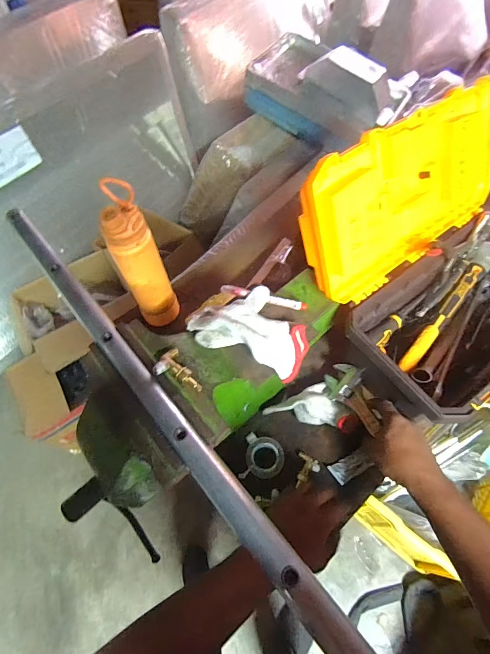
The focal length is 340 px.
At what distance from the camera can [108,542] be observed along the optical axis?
3.647 ft

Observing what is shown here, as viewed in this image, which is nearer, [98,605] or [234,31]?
[98,605]

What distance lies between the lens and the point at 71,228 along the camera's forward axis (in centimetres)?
151.3

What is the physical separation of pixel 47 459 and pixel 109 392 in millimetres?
1089

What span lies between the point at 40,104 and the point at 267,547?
1.614 meters

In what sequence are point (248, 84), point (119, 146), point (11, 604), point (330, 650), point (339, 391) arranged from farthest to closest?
point (119, 146) > point (248, 84) > point (11, 604) > point (339, 391) > point (330, 650)

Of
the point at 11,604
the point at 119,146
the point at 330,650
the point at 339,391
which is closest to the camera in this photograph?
the point at 330,650

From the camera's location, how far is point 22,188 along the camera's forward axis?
129.5 cm

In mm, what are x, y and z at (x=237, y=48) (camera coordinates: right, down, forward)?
(-37, -1413, 1728)

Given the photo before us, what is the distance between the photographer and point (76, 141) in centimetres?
143.7

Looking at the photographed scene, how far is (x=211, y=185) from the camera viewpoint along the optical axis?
1459mm

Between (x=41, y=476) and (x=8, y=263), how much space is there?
0.823 m

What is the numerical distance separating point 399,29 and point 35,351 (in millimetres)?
2239

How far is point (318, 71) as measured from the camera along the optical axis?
1285mm

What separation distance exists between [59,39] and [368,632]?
274.2cm

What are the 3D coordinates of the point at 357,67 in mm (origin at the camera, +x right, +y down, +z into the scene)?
(402, -924, 1209)

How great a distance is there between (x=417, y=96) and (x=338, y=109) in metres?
0.506

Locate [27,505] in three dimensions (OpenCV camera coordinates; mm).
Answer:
(-735, 603, 1147)

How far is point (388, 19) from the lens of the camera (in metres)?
1.705

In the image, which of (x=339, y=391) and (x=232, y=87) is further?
(x=232, y=87)

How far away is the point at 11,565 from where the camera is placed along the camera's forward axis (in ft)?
3.428

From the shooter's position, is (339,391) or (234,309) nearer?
(234,309)

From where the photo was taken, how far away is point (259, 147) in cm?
135.4
